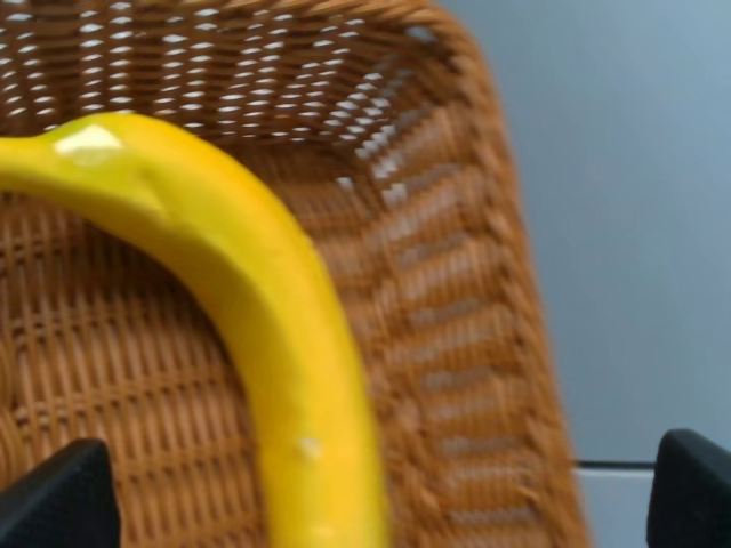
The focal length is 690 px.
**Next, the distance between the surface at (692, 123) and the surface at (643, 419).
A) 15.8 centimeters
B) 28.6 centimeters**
A

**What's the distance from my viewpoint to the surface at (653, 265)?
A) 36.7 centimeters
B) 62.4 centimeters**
A

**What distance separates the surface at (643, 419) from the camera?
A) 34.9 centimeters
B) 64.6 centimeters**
A

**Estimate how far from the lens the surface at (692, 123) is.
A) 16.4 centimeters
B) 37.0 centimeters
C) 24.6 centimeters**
B

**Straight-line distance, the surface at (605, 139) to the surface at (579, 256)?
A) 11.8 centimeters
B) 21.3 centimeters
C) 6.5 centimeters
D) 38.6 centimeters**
C

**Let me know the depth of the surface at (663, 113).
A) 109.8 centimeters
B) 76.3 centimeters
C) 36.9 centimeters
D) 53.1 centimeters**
C

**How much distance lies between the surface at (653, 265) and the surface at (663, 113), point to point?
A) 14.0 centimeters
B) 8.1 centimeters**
B

